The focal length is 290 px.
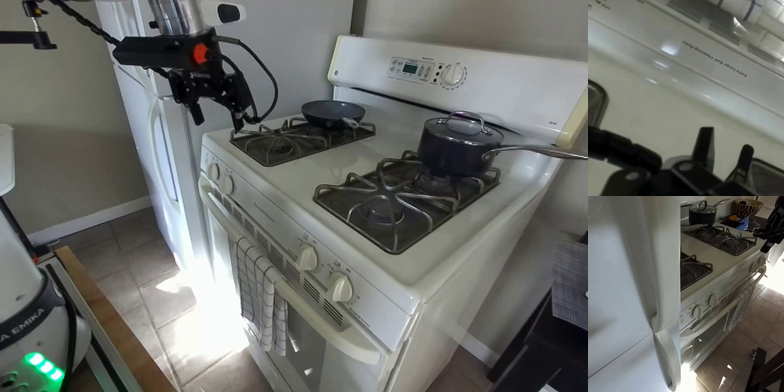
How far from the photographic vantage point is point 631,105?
33.9cm

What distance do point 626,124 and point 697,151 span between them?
23.8cm

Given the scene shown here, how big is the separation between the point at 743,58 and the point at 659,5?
0.13 metres

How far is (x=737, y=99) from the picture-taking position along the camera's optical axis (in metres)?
0.33

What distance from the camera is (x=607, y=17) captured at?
33.6 centimetres

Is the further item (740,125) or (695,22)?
(695,22)

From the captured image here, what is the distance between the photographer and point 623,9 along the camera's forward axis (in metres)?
0.36

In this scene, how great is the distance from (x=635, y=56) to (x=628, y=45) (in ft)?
0.05

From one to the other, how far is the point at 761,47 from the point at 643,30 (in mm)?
189

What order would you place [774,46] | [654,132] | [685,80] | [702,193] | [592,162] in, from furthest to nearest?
[774,46] → [592,162] → [654,132] → [685,80] → [702,193]

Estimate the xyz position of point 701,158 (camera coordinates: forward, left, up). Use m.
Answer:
(0.124, -0.007, -0.026)

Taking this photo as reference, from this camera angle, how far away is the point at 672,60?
332mm

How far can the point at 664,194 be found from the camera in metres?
0.11

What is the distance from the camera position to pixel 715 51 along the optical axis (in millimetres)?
378

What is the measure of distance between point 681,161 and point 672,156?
25.7cm

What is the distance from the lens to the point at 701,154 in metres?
0.13

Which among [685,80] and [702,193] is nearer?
[702,193]

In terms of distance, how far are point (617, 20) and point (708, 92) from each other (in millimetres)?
124

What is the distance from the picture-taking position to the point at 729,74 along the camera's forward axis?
356 millimetres

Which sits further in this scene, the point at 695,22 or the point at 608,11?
the point at 695,22

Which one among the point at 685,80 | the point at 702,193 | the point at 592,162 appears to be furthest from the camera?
the point at 592,162

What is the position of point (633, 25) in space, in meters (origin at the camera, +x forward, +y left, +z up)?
(0.344, 0.055, 0.080)

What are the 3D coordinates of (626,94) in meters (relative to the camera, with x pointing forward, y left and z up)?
(0.333, 0.062, 0.003)
